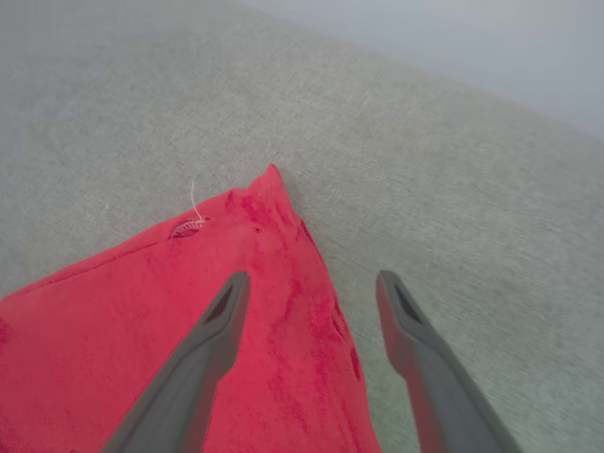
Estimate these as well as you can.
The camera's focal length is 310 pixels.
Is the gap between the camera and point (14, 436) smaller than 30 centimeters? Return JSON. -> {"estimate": true}
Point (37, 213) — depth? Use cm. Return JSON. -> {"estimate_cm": 21.3}
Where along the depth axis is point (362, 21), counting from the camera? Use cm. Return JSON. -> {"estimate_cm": 34.7}
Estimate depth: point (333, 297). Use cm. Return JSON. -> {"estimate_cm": 17.4}
